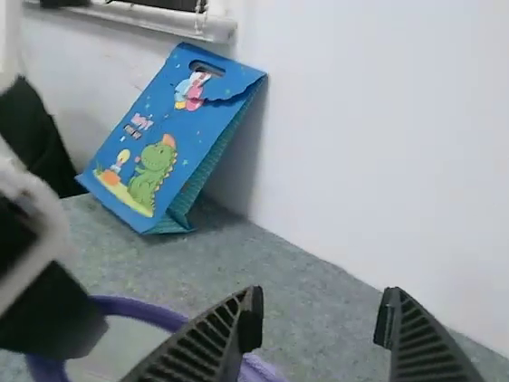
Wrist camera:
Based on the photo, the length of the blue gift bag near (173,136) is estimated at 0.266 m.
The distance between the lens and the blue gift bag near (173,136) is 0.564 m.
